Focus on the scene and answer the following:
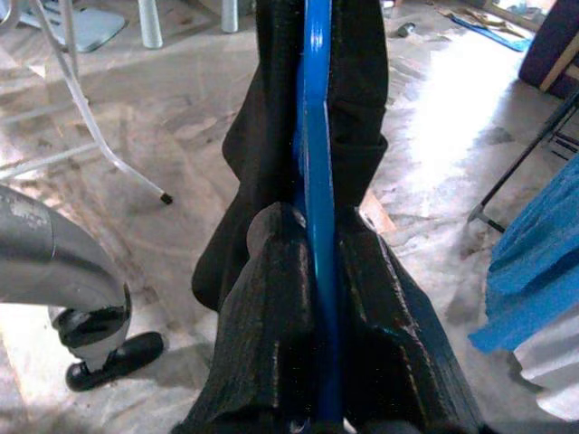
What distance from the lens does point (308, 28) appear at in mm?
85

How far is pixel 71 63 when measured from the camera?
0.976m

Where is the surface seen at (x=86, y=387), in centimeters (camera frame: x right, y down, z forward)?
(-41.3, 35.2, 72.2)

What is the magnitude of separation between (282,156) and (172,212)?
39.45 inches

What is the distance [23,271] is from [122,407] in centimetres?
51.2

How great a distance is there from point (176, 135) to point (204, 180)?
241mm

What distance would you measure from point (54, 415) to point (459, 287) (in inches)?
39.88

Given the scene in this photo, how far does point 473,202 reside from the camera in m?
1.267

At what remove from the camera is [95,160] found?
3.732ft

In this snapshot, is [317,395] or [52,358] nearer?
[317,395]

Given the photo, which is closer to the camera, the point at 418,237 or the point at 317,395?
the point at 317,395

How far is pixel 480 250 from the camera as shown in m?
1.134

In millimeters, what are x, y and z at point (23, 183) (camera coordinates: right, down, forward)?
(-776, -85, 1042)

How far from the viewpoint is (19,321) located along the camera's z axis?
2.639ft

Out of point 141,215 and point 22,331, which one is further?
point 141,215

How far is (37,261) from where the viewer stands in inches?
13.97

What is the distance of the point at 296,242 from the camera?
0.070m
